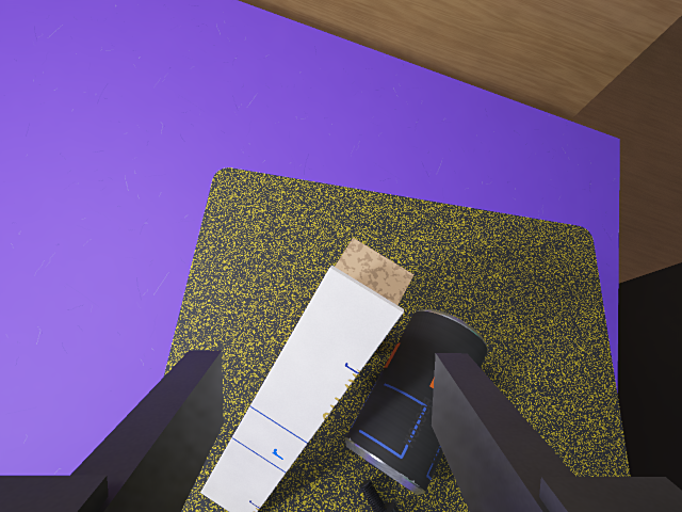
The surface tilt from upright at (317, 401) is 42°.
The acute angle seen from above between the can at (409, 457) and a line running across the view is 58°.
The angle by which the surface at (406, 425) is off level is 14°.
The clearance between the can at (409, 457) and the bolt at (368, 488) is 1.0 cm.
